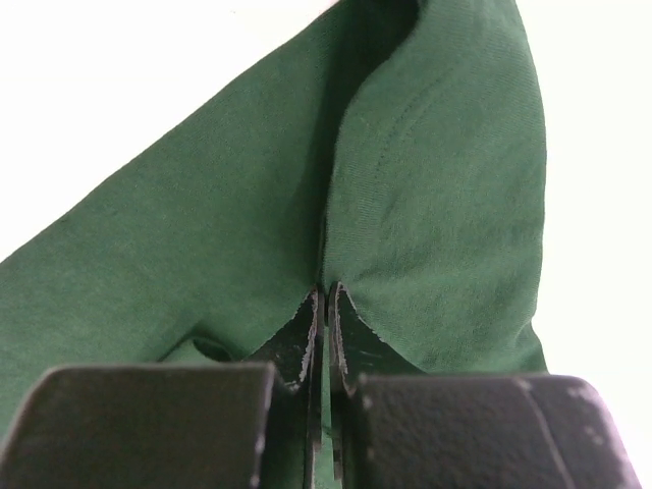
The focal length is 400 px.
Q: How far does the camera sit from the point at (270, 456)? Use a full sentence.
A: The camera is separated from the point at (270, 456) by 3.8 cm.
Q: Please tell me the depth of the point at (368, 265) as seen from the camera. Use a full sentence.
A: The range from the camera to the point at (368, 265) is 14.8 cm.
Q: Identify the one closer to the camera: the point at (622, 240) or the point at (425, 336). Use a full sentence.
A: Between the point at (622, 240) and the point at (425, 336), the one more in the foreground is the point at (425, 336).
Q: camera distance: the point at (524, 193) less than the point at (64, 171)? Return a boolean.
A: false
Q: 7 cm — is the point at (297, 172) closer than that to the camera? Return a boolean.
A: false
